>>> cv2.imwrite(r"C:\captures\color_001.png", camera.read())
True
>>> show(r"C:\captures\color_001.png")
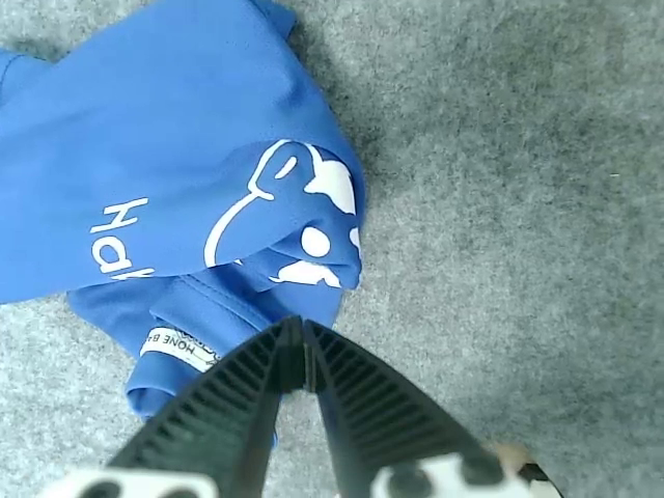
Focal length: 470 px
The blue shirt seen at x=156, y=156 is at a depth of 17.9 cm.
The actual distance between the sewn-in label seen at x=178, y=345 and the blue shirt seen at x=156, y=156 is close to 7.8 cm.
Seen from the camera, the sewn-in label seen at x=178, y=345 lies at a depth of 19.7 cm.
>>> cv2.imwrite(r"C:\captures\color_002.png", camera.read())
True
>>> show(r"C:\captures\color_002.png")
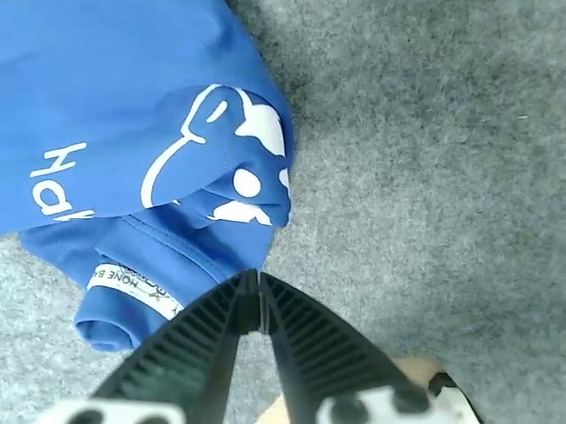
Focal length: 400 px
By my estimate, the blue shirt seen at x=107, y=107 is 15.8 cm from the camera.
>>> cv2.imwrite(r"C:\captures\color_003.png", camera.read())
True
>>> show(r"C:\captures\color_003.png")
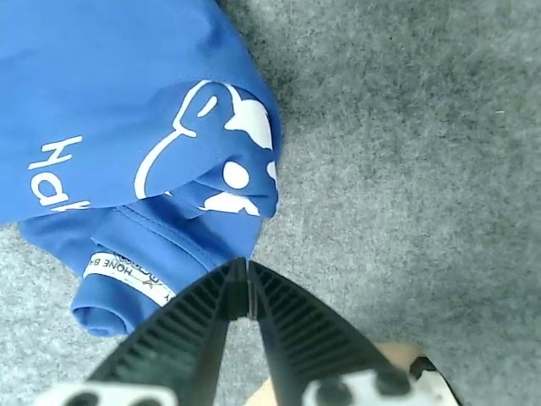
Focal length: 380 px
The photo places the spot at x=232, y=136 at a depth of 14.0 cm.
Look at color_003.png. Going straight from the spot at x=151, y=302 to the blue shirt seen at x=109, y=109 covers 9.2 cm.
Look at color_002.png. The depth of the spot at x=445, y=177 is 20.0 cm.
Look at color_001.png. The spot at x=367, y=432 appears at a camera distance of 8.7 cm.
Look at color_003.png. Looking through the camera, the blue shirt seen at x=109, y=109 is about 15.7 cm away.
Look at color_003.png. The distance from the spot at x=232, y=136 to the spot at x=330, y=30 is 8.4 cm.
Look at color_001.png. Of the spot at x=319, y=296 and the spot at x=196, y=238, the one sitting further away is the spot at x=319, y=296.
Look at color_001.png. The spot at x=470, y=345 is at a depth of 22.6 cm.
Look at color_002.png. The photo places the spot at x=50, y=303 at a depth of 23.0 cm.
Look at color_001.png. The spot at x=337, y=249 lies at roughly 15.7 cm from the camera.
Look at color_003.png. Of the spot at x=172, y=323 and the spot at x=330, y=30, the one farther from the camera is the spot at x=330, y=30.
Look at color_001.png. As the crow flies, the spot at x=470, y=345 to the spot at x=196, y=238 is 13.9 cm.
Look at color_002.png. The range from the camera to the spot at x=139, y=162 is 14.6 cm.
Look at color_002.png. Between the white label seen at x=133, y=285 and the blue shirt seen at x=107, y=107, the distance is 7.9 cm.
